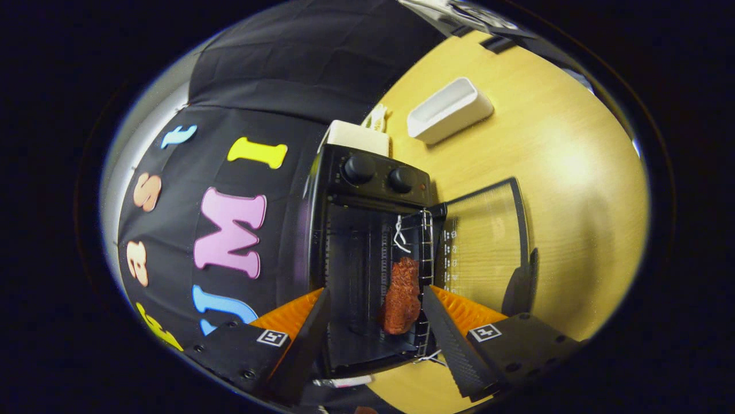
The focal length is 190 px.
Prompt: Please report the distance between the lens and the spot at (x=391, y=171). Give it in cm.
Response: 23.0 centimeters

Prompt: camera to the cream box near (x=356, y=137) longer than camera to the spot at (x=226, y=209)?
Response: nope

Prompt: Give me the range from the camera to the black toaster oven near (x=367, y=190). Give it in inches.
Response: 8.2 inches

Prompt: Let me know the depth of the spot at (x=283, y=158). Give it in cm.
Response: 83.2 centimeters

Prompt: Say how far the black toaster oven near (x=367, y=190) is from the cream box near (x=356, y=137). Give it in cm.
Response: 24.8 centimeters

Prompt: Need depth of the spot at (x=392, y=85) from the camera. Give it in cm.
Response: 78.7 centimeters

